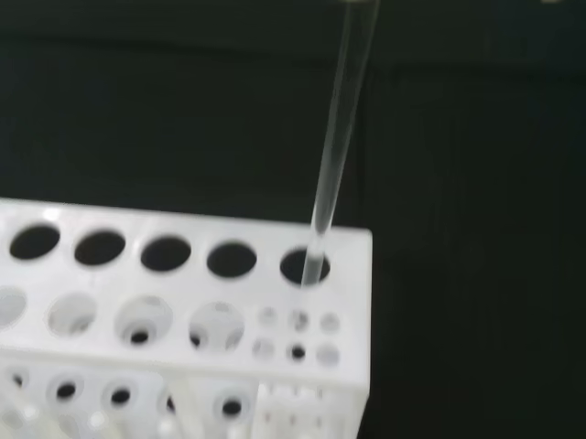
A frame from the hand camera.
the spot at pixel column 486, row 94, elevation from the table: 0.0 cm
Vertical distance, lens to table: 28.6 cm
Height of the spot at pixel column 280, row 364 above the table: 8.7 cm
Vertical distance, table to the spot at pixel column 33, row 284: 8.6 cm
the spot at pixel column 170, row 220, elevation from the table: 8.6 cm
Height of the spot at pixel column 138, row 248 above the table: 8.6 cm
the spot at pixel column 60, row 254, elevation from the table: 8.6 cm
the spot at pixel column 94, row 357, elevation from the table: 8.7 cm
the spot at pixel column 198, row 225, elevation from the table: 8.6 cm
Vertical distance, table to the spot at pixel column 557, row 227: 0.0 cm
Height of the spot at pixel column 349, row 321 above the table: 8.7 cm
